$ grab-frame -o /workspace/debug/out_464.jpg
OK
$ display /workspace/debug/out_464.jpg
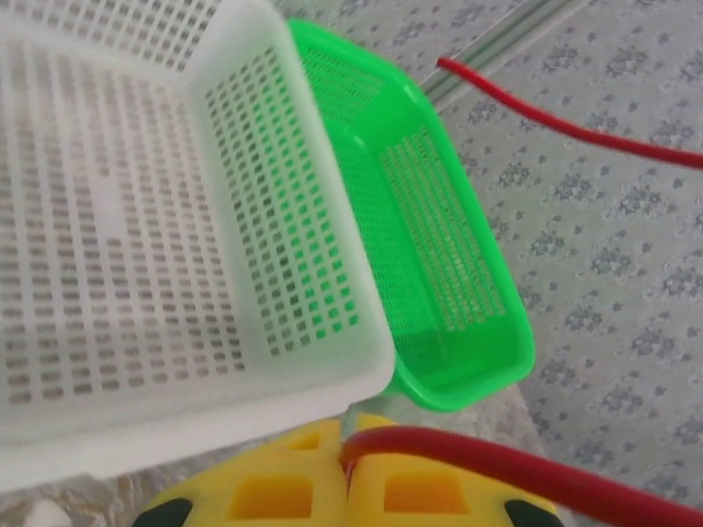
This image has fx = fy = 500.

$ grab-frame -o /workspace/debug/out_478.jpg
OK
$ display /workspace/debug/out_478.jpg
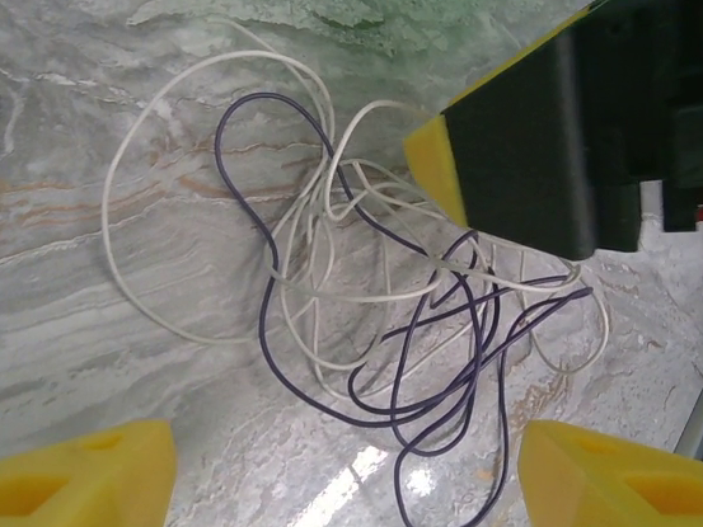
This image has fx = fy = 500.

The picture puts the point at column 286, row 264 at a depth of 7 inches.
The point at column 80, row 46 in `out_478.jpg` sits 6 inches from the camera.
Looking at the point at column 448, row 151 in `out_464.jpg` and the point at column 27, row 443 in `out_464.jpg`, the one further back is the point at column 448, row 151 in `out_464.jpg`.
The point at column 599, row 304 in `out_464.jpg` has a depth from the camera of 27 inches.
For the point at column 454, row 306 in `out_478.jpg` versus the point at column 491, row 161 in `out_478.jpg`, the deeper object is the point at column 454, row 306 in `out_478.jpg`.
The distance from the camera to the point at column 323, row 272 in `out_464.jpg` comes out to 14 inches.
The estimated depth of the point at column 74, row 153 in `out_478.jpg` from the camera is 6 inches.
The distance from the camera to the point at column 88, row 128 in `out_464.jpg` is 14 inches.
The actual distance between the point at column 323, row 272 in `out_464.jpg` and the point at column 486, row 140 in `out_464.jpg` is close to 20 inches.
